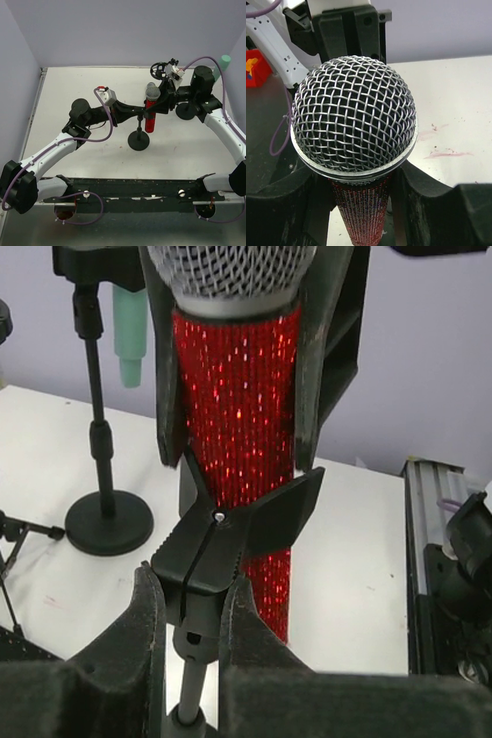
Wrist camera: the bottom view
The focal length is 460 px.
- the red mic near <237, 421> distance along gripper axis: 1.5 inches
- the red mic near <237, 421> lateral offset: right: 0.4 inches
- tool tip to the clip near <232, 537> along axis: 0.5 inches
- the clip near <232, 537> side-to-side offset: right: 0.4 inches
